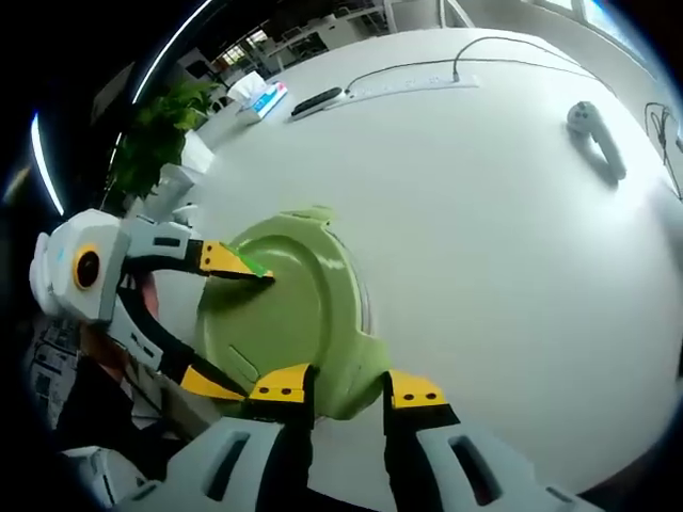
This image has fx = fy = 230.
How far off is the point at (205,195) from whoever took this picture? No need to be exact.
I'd estimate 44 cm.
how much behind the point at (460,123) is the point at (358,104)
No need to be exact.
Approximately 10 cm.
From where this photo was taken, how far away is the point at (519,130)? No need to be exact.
20 cm, roughly.
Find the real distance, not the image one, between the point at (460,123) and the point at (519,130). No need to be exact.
Close to 8 cm.
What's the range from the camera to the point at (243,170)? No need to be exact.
Roughly 40 cm.
